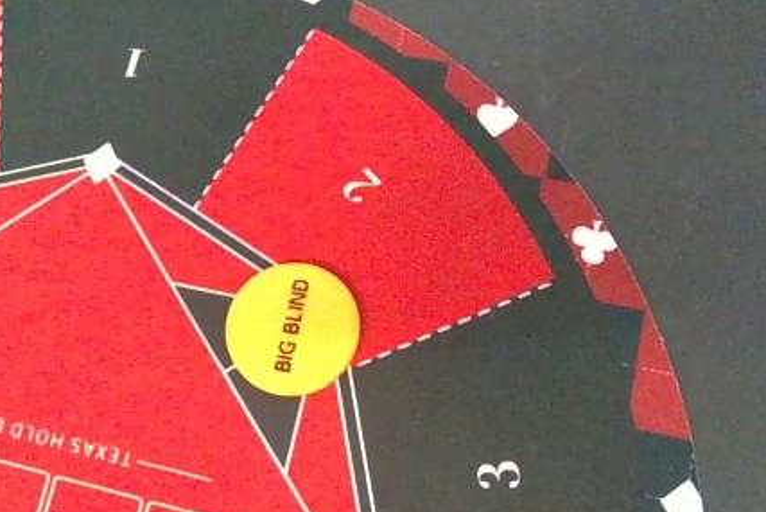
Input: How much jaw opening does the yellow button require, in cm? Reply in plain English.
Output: Approximately 4.8 cm.
